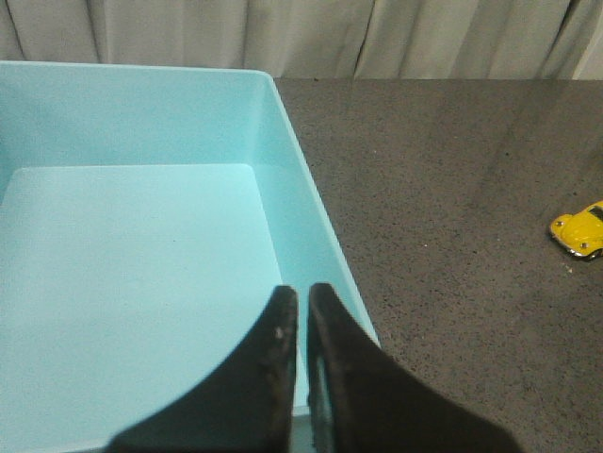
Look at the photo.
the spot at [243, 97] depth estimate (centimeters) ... 42.8
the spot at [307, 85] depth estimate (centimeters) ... 64.7
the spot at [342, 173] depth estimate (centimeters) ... 50.5
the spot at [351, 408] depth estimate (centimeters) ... 6.1
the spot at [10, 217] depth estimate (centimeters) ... 37.8
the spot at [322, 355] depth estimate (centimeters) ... 8.0
